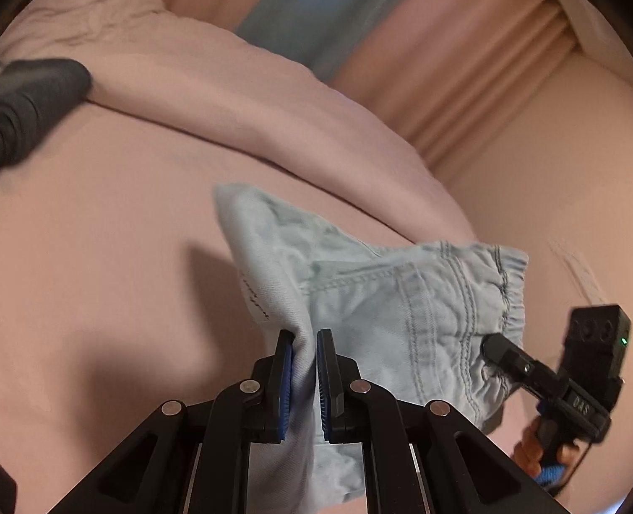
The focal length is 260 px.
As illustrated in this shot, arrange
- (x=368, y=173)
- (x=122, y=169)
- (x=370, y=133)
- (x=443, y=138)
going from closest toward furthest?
1. (x=122, y=169)
2. (x=368, y=173)
3. (x=370, y=133)
4. (x=443, y=138)

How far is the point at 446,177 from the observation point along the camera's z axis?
1.39 meters

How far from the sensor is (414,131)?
3.839 feet

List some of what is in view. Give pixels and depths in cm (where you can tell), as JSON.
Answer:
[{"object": "pink bed sheet", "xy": [101, 276], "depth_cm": 16.2}, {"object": "pale blue pants", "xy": [394, 293]}]

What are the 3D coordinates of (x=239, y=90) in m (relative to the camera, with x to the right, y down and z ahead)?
(-0.145, -0.326, 0.413)

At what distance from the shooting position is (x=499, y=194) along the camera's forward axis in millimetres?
1095

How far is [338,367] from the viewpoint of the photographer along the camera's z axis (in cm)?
8.8

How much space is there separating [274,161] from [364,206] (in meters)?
0.20

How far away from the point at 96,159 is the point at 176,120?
14.3cm

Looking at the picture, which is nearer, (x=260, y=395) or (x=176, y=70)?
(x=260, y=395)

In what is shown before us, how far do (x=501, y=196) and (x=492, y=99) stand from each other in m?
0.54

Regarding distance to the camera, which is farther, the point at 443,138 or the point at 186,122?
the point at 443,138

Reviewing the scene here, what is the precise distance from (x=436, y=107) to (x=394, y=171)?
797 millimetres

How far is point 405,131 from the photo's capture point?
1170 mm

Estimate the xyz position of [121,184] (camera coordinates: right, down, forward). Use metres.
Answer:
(-0.225, -0.088, 0.229)

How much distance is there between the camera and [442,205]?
77.6 cm

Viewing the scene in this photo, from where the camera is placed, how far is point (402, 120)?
1122 millimetres

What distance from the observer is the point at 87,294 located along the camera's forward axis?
14.5cm
